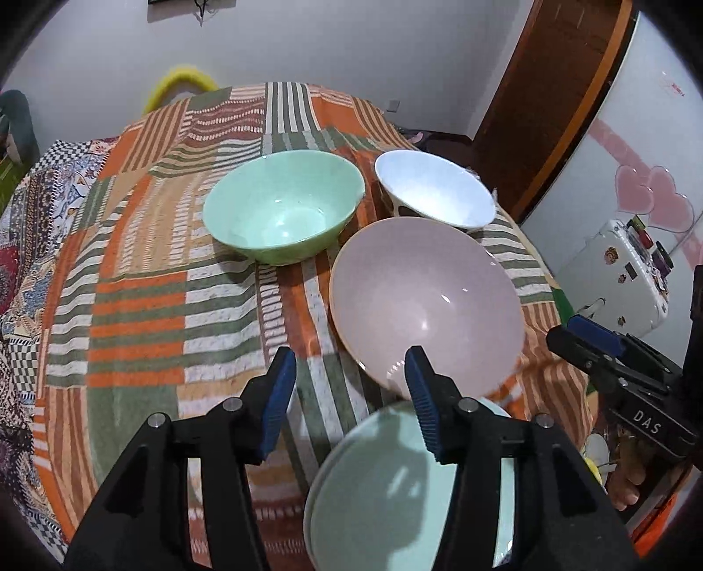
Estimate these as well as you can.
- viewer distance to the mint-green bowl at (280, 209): 0.271 m
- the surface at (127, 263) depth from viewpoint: 0.213 m
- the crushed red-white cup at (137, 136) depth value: not found
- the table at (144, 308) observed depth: 0.198 m
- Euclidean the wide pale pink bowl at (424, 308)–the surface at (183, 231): 0.257 m
